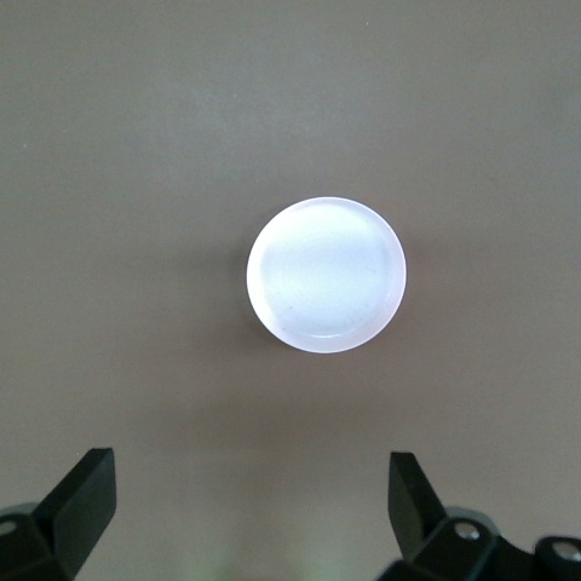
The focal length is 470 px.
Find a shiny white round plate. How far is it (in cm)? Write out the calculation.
Pixel: (327, 275)
Edge pixels: (269, 331), (382, 218)
Size in the image = √((382 − 269)² + (331 − 218)²) = 160 px
Real size ≈ 18.6 cm
Distance from the camera = focal length × real size ÷ size in the image = 470 × 18.6 ÷ 160 = 54.6 cm
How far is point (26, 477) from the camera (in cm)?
62.2
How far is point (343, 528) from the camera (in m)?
0.65
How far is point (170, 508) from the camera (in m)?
0.64
